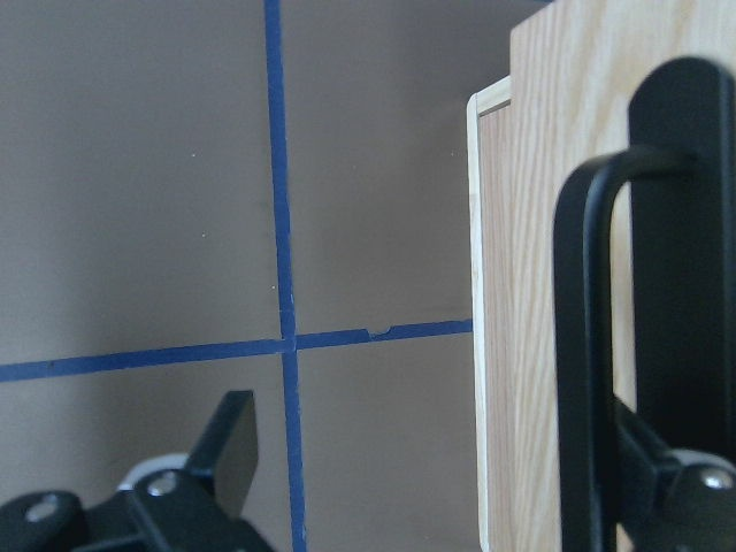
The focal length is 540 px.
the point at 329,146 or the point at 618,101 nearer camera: the point at 618,101
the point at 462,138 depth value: 37 cm
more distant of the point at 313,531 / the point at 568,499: the point at 313,531
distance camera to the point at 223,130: 32 cm
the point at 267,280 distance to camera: 34 cm
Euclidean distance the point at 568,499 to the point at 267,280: 24 cm
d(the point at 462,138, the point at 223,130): 16 cm
